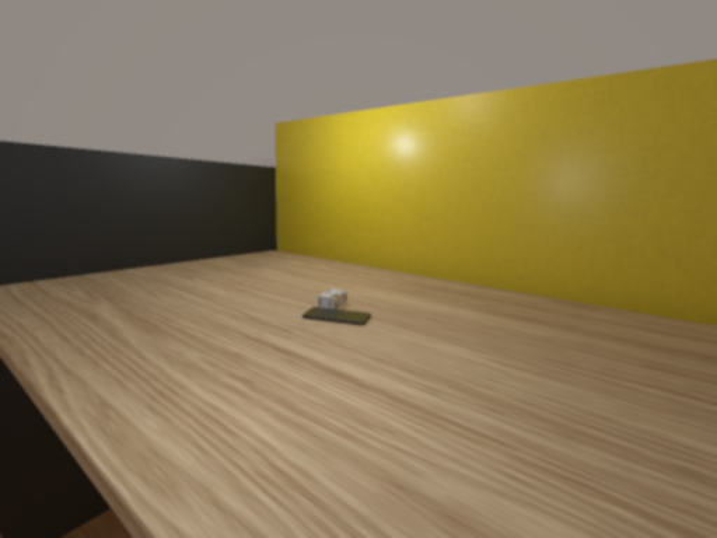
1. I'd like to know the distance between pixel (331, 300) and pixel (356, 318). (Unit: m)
0.105
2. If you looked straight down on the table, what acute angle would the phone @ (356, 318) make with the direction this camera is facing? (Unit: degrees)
75
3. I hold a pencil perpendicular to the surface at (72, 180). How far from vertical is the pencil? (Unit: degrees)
90
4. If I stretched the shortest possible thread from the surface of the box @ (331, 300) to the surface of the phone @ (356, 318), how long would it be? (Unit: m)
0.011
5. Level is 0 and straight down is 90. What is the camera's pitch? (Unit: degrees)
11
